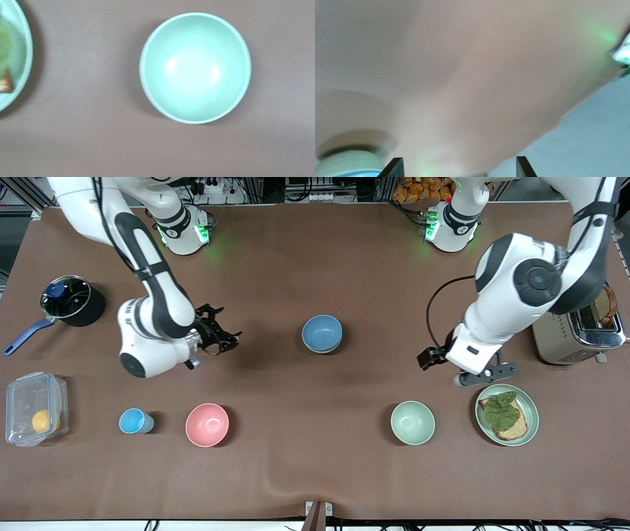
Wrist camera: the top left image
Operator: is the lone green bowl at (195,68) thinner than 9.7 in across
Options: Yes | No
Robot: Yes
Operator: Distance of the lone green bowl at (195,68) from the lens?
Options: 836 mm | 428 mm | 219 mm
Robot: 428 mm
